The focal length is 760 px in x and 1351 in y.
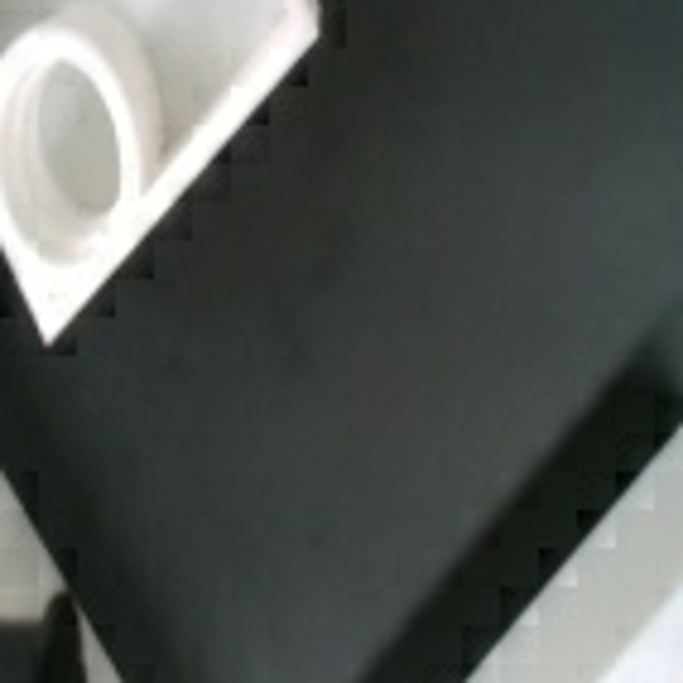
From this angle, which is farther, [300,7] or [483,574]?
[483,574]

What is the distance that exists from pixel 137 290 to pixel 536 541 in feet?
0.38

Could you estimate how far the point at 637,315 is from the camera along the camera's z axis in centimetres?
20.1

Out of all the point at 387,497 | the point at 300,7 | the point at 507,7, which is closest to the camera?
the point at 300,7

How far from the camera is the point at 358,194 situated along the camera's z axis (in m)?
0.19

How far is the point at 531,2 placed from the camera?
185mm

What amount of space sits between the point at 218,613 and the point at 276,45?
99 millimetres

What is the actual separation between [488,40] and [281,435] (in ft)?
0.26

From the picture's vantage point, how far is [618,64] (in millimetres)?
188

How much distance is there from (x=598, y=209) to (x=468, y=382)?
42 millimetres

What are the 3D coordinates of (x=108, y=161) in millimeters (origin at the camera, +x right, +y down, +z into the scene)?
(-58, -25, 189)

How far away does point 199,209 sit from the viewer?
19.4cm

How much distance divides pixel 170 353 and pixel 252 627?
1.99 inches

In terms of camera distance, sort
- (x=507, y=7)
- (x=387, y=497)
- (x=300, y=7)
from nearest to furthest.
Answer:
(x=300, y=7), (x=507, y=7), (x=387, y=497)

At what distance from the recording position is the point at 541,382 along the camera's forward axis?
205mm

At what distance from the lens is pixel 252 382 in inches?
8.03

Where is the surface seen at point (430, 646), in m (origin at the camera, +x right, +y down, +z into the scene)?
(0.025, 0.049, 0.220)

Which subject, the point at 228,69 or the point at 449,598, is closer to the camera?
the point at 228,69

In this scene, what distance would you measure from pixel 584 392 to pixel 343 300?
6.7 centimetres

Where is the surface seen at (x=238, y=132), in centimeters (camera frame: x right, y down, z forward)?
(-2.6, -3.0, 19.0)

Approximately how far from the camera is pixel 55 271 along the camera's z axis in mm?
167

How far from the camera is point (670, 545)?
188 millimetres
